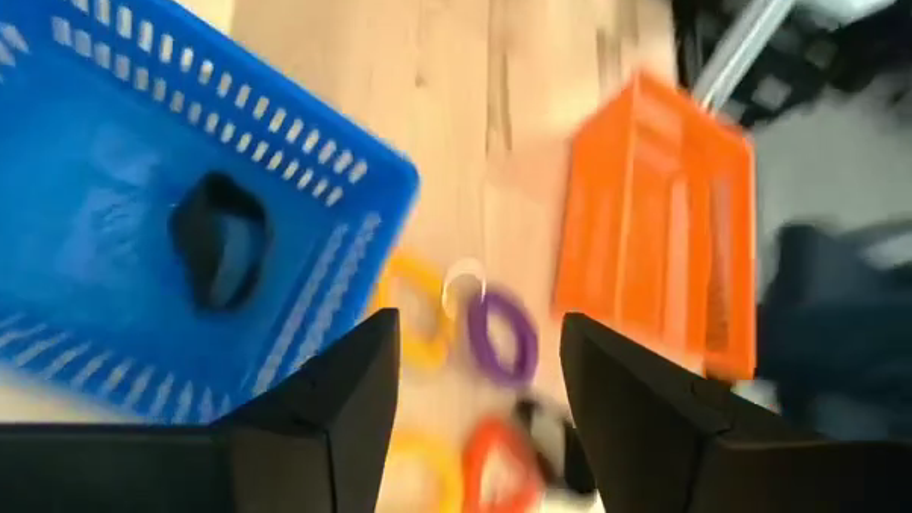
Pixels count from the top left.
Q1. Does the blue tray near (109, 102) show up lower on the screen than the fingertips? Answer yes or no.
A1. no

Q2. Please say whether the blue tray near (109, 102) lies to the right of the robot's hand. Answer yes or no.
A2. no

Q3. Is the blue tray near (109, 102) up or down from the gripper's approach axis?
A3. up

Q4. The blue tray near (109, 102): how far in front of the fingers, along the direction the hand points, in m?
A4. ~0.136 m

